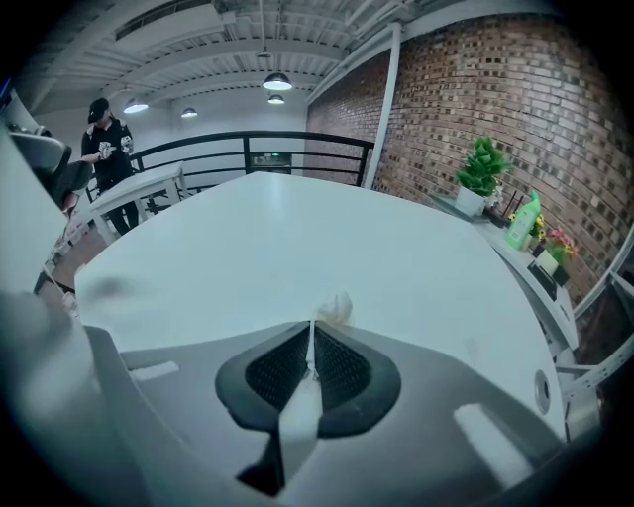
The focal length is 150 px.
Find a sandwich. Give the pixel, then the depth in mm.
Not in this picture
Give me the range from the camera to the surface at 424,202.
1093 millimeters
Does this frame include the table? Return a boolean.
True
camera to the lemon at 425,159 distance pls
Not in the image
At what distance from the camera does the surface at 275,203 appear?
293 millimeters
